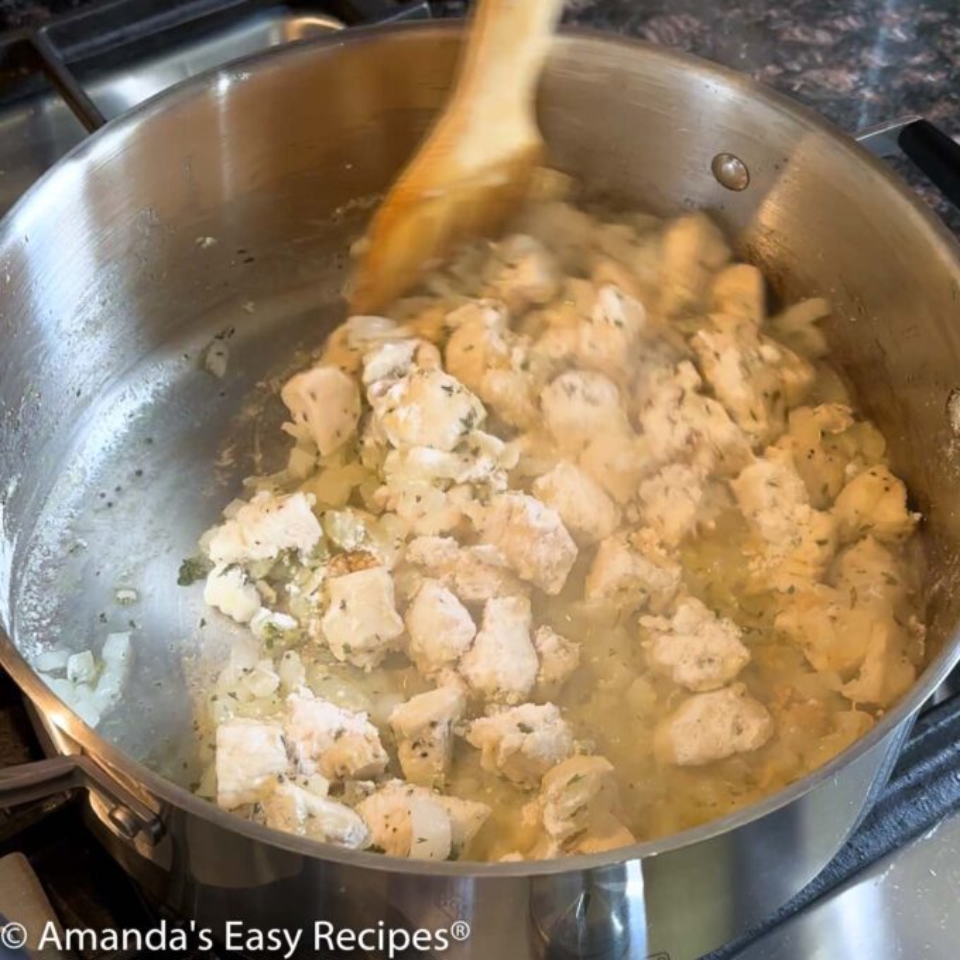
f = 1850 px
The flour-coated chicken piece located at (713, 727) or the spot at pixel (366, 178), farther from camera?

The spot at pixel (366, 178).

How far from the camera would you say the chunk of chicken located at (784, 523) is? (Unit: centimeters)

51.0 cm.

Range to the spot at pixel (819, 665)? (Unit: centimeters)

49.0 cm.

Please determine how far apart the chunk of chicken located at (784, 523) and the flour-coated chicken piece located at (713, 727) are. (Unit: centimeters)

7.2 cm.

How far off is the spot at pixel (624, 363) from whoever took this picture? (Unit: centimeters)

54.3 cm.

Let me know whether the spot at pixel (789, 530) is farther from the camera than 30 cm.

Yes.

